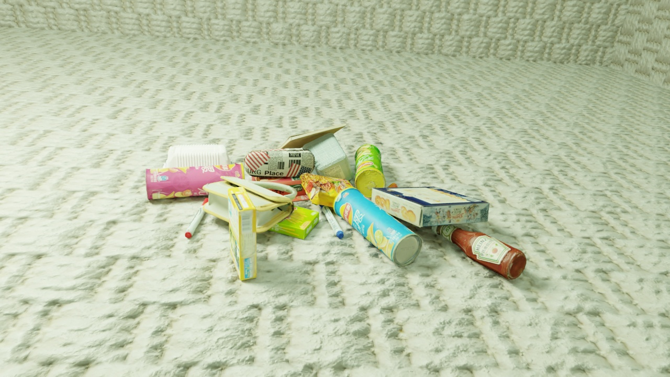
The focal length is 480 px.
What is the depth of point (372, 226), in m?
0.929
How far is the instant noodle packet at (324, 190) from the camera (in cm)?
108.9
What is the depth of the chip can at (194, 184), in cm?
107.9
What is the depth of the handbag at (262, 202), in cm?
100.2
